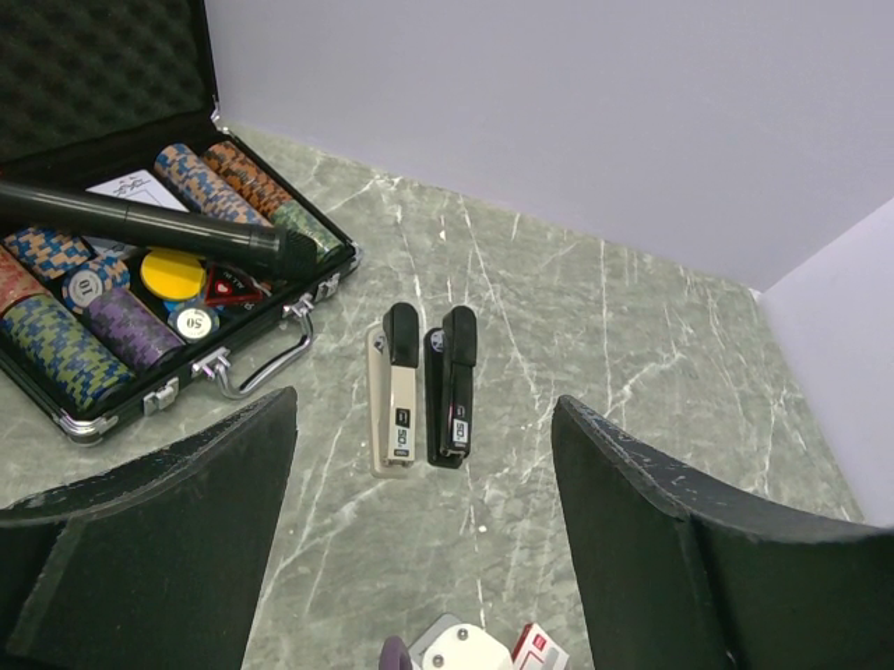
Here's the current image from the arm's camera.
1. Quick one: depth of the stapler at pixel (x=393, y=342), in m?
Roughly 0.479 m from the viewpoint.
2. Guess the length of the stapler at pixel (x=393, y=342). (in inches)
It's 5.9 in long.
